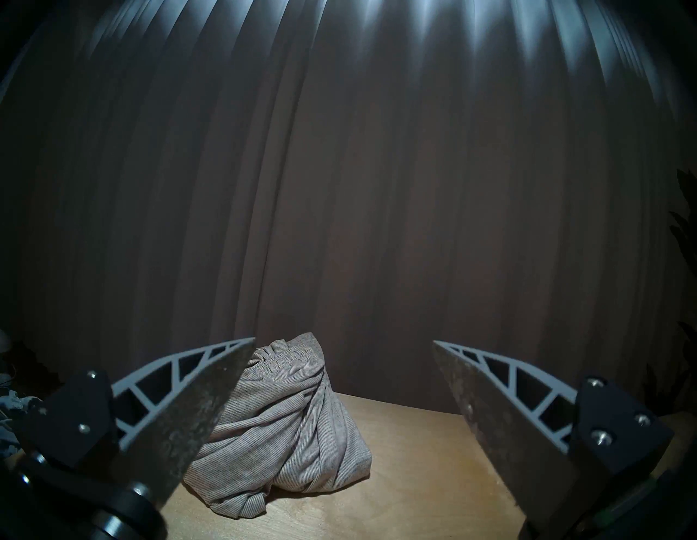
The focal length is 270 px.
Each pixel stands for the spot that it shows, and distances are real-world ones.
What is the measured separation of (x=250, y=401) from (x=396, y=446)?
0.202m

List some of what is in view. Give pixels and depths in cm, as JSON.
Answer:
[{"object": "garment", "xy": [279, 422], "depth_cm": 22.6}]

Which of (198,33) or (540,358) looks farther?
(198,33)

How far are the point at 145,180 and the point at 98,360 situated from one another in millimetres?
903

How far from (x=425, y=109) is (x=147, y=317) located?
4.668ft

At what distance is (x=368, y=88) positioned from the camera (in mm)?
963

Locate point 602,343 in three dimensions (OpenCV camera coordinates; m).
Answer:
(0.989, 0.286, 0.835)

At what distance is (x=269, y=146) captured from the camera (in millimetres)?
973

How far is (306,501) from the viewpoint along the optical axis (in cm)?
21.0

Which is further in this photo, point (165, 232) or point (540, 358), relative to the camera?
point (165, 232)

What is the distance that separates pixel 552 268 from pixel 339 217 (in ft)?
2.620

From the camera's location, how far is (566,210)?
873 mm

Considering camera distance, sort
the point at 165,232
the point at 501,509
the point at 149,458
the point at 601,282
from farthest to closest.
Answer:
the point at 165,232
the point at 601,282
the point at 501,509
the point at 149,458

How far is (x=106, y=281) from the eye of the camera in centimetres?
107.5

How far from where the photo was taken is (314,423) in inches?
10.00

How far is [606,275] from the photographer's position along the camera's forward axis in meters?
0.839

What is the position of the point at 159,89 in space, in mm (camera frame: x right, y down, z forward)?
(-878, -852, 1061)

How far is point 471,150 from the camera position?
93.8cm
